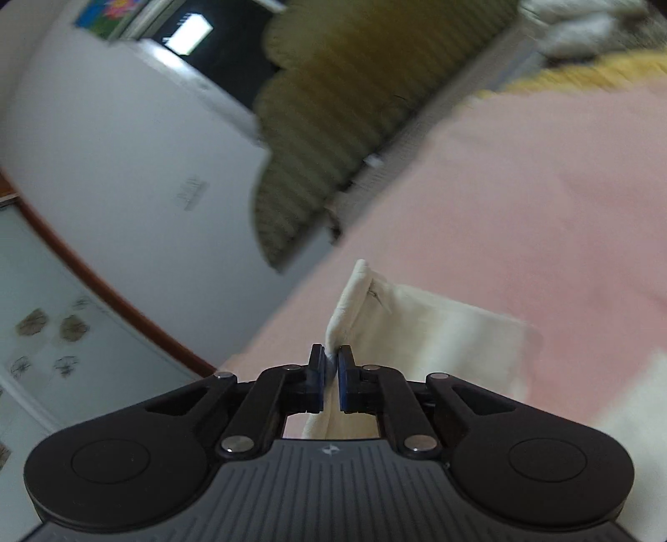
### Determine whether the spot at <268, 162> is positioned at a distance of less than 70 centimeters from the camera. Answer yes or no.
no

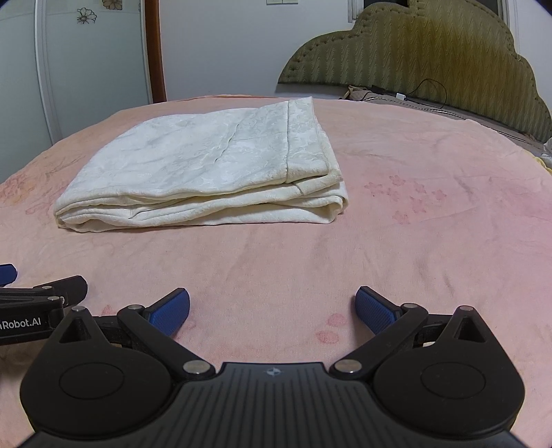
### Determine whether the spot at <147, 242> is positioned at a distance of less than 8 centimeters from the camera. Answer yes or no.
no

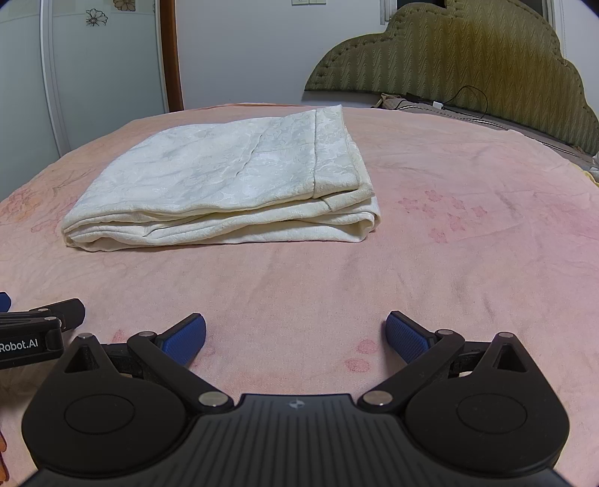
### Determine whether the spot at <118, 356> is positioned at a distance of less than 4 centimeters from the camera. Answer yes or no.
no

